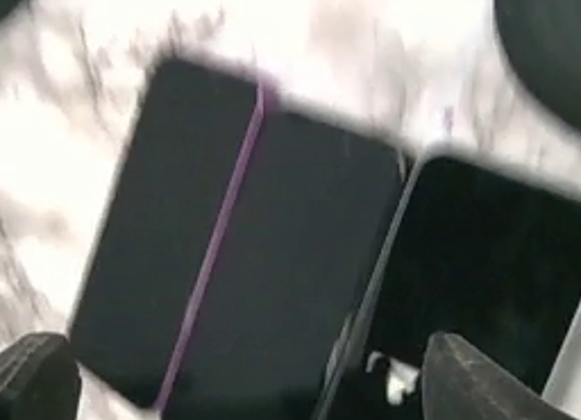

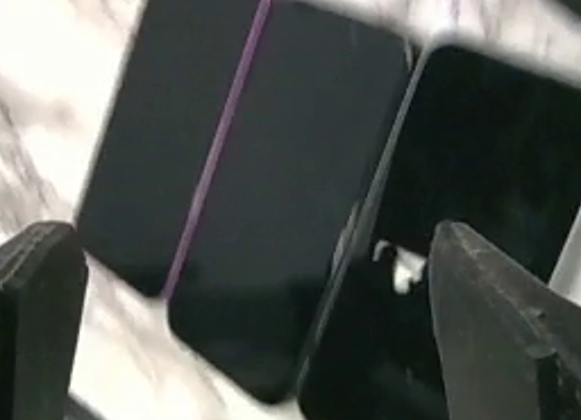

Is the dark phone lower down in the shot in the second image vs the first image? No.
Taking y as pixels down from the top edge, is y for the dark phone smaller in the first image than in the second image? No.
